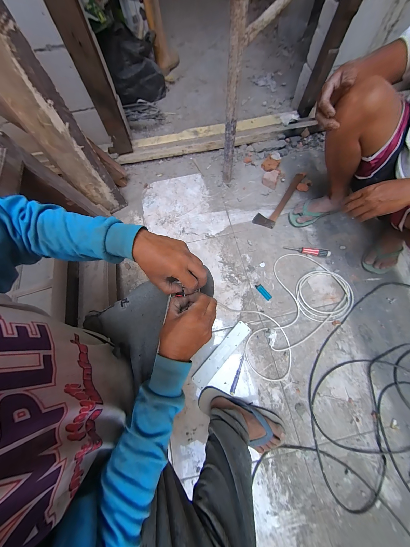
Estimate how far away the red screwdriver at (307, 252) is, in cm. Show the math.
Edges: (284, 248), (330, 254)
Real span across the line of sight: about 19.8 cm
Span in pixels = sqrt((330 - 284)^2 + (254 - 248)^2) = 46 px
Focal length: about 190 px
Distance from the camera = focal length * real span / span in pixels = 190 * 19.8 / 46 = 81.8 cm
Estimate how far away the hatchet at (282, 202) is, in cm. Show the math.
Edges: (297, 173), (264, 227)
Real span across the line of sight: about 29.8 cm
Span in pixels = sqrt((297 - 264)^2 + (227 - 173)^2) = 63 px
Distance from the camera = focal length * real span / span in pixels = 190 * 29.8 / 63 = 89.9 cm
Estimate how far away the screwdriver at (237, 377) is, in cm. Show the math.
Edges: (244, 353), (231, 395)
Real span across the line of sight: about 15.2 cm
Span in pixels = sqrt((244 - 231)^2 + (395 - 353)^2) = 44 px
Distance from the camera = focal length * real span / span in pixels = 190 * 15.2 / 44 = 65.6 cm
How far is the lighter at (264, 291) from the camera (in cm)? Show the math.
Edges: (255, 285), (269, 300)
Real span across the line of sight: about 8.2 cm
Span in pixels = sqrt((269 - 255)^2 + (300 - 285)^2) = 21 px
Distance from the camera = focal length * real span / span in pixels = 190 * 8.2 / 21 = 74.2 cm
